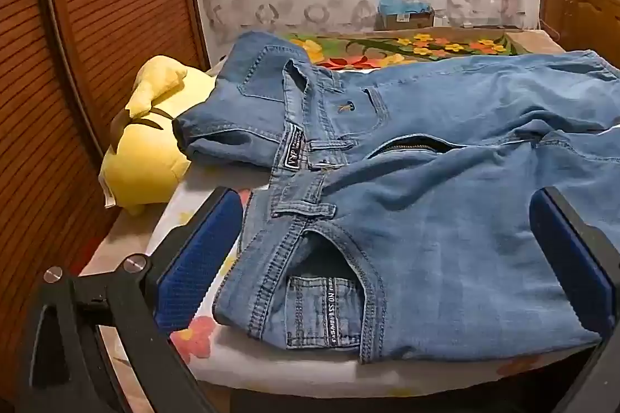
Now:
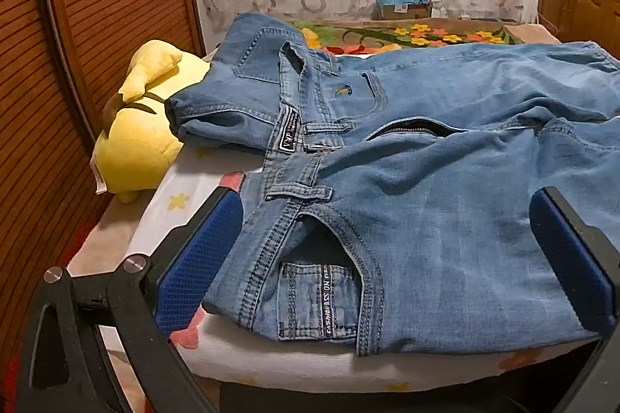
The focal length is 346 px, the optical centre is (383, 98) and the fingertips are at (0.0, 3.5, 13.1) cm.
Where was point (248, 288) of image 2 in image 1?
[257, 301]
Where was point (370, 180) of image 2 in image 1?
[372, 197]
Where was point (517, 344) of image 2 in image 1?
[513, 352]
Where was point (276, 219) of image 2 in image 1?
[282, 236]
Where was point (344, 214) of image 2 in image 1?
[347, 230]
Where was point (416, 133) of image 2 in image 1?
[416, 150]
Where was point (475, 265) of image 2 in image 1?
[474, 276]
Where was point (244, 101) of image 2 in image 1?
[250, 120]
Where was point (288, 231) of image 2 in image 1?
[295, 247]
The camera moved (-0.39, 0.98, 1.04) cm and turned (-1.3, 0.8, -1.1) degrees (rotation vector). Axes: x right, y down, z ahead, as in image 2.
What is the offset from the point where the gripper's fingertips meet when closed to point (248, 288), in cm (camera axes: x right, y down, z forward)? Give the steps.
In image 1: (257, 301)
Lens distortion: too large to triangulate
Depth ~ 18.4 cm
Right of the camera ~ -8.6 cm
Down from the camera ~ 12.1 cm
From the fingertips = (right, down, depth) - fingertips = (-8.6, 12.1, 18.4) - (0.0, 3.5, 13.1) = (-8.6, 8.6, 5.3) cm
Between the fingers? no
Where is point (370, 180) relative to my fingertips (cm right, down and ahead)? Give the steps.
In image 1: (372, 197)
Lens distortion: small
With the camera's turn undone = (372, 197) rotated by (1.3, -0.8, 1.1) degrees = (365, 188)
Shift in y = 188 - 180 = 8 px, too small to triangulate
Depth ~ 25.6 cm
Right of the camera = (x - centre x) * depth / focal length = (370 - 383) * 25.6 / 346 = -1.0 cm
Down from the camera = (y - centre y) * depth / focal length = (180 - 98) * 25.6 / 346 = 6.1 cm
From the fingertips = (right, down, depth) - fingertips = (-1.0, 6.1, 25.6) - (0.0, 3.5, 13.1) = (-1.0, 2.6, 12.5) cm
Between the fingers? no
